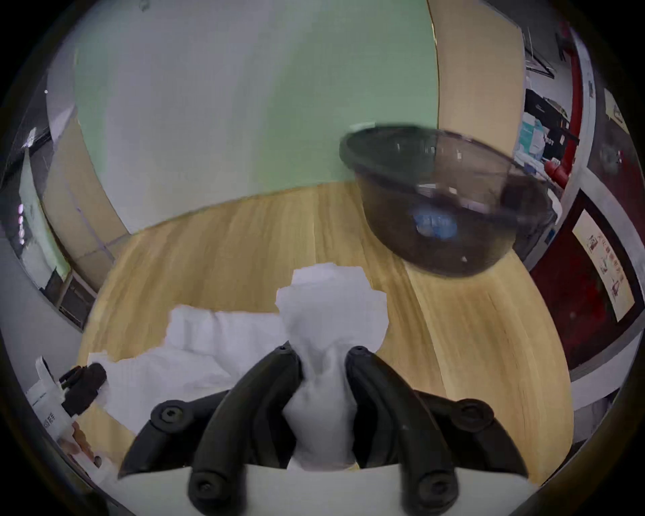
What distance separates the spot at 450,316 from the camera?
About 22.4 centimeters
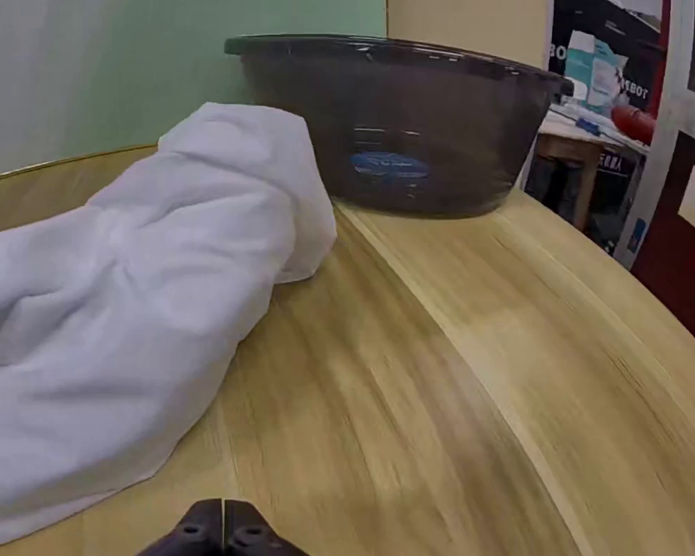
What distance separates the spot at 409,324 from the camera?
About 25.0 centimeters
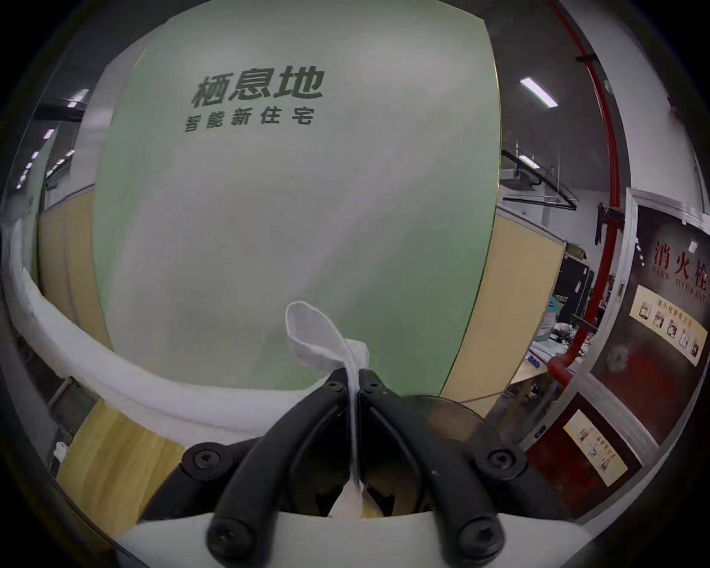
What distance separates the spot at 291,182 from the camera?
About 34.6 centimeters
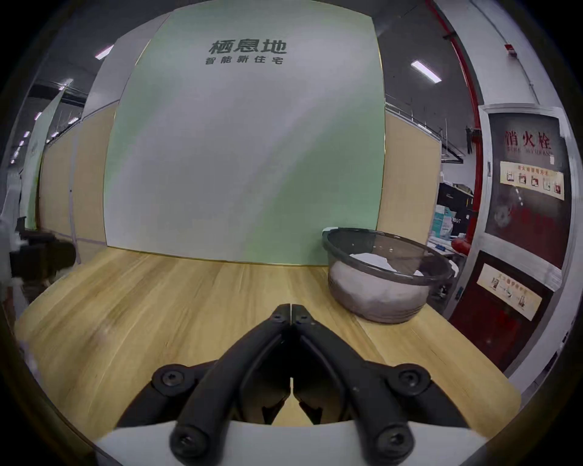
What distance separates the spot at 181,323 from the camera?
About 27.1 centimeters
